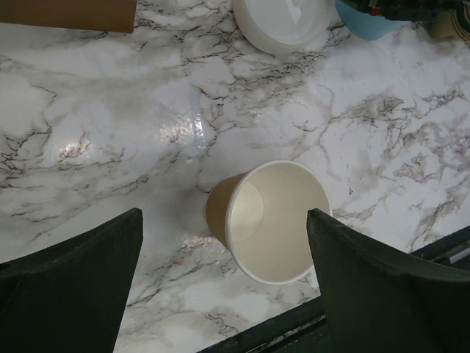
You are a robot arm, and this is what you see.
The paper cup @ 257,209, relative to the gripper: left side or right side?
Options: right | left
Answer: right
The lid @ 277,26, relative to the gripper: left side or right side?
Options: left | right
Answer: right
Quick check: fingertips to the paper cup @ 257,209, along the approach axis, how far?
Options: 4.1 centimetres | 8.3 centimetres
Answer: 8.3 centimetres
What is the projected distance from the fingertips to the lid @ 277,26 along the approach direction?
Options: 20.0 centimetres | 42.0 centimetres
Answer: 20.0 centimetres
